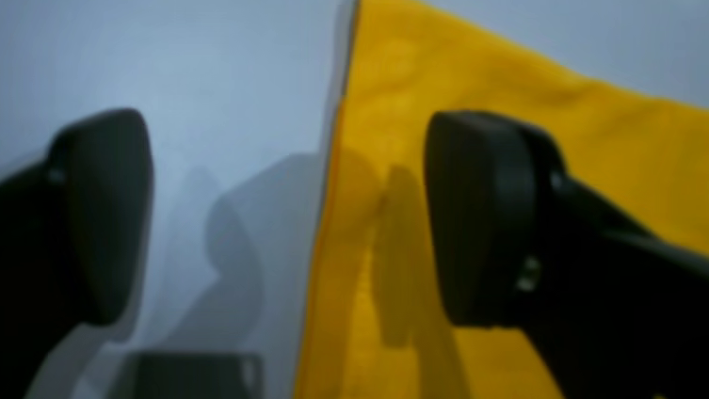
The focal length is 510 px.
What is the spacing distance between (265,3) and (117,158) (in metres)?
0.08

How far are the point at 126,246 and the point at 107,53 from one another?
0.212 feet

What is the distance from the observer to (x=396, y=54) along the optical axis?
0.15 meters

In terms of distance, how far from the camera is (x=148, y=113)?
0.13 m

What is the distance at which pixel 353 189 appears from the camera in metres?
0.14

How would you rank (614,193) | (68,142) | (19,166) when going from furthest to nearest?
1. (614,193)
2. (19,166)
3. (68,142)

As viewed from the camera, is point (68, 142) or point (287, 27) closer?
point (68, 142)

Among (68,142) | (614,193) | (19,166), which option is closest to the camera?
(68,142)

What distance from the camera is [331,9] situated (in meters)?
0.15

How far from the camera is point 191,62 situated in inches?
5.42

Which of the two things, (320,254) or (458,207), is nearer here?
(458,207)

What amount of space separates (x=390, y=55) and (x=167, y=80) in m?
0.07

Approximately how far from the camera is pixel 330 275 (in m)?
0.14

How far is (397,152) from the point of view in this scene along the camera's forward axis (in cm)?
15.1

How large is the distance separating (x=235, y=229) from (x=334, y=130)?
0.04 m

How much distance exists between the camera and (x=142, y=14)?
13.5 cm

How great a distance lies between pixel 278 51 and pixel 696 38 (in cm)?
15.9

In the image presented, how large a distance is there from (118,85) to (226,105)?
2.9 cm

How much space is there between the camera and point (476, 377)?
15.3 cm

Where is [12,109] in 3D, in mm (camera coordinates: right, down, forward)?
(-87, -23, 121)

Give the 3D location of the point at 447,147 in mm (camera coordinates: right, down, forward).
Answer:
(18, -10, 101)

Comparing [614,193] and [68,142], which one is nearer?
[68,142]

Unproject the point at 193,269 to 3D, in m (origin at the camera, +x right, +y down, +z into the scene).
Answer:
(-0.042, 0.018, 0.131)
